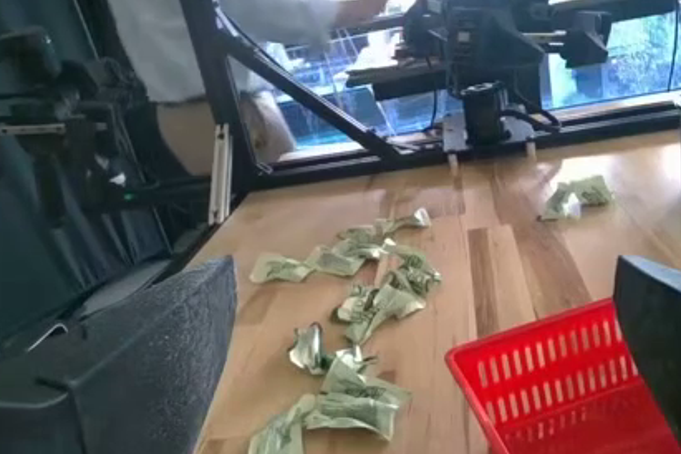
The gripper is lined up with the basket located at (559,396) once it moves 9.1 cm to the right and 16.9 cm down.
In the gripper's forward direction, the gap from the tips to the basket located at (559,396) measures 15.2 cm.
